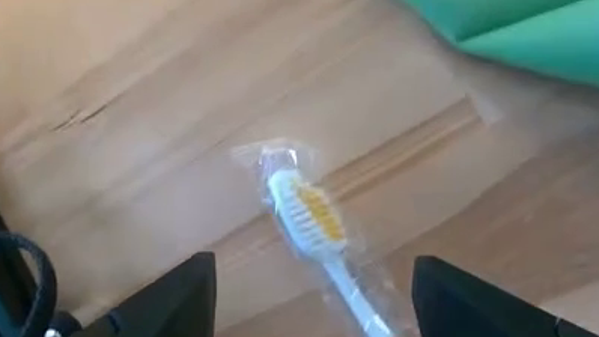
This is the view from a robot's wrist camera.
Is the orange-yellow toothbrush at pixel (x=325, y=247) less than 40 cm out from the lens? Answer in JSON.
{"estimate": true}

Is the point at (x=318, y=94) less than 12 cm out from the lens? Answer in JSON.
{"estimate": false}

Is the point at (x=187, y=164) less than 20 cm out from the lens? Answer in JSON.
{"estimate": true}

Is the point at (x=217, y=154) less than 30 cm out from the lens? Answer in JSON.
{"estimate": true}

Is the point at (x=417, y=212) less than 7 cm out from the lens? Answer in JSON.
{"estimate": false}

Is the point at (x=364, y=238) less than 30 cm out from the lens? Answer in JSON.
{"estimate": true}

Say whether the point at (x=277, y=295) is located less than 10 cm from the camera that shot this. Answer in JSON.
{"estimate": false}

